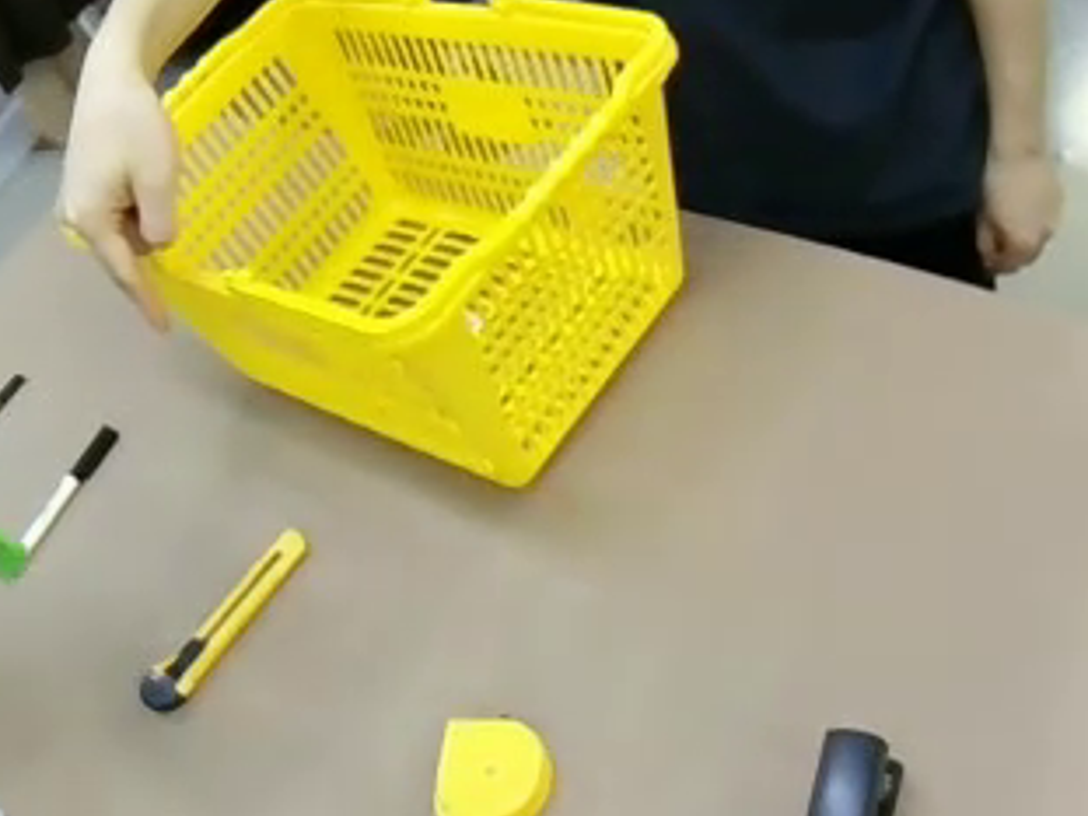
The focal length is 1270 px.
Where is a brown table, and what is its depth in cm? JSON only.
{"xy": [1075, 583], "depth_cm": 59.0}
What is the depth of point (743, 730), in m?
0.624
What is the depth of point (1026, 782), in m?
0.550
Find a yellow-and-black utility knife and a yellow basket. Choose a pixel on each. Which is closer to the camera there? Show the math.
Yellow-and-black utility knife: at (222, 625), depth ≈ 78.8 cm
Yellow basket: at (425, 215), depth ≈ 93.3 cm
Comparison: 78.8 < 93.3
Answer: yellow-and-black utility knife
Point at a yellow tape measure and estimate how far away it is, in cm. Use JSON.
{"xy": [491, 772], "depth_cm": 64.1}
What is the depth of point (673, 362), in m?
0.771
